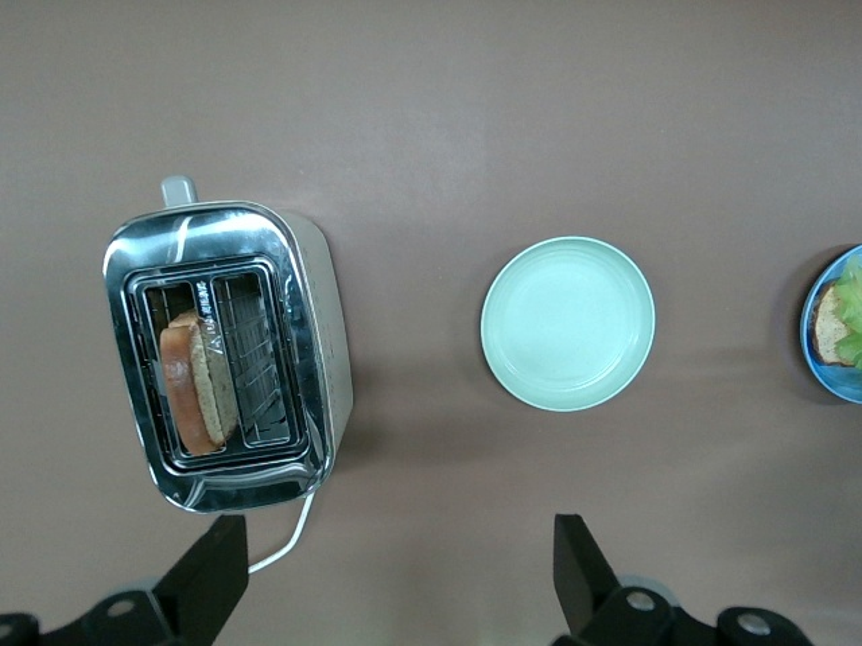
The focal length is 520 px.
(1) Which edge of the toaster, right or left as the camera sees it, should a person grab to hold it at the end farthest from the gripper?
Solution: left
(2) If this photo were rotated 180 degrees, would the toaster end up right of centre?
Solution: yes
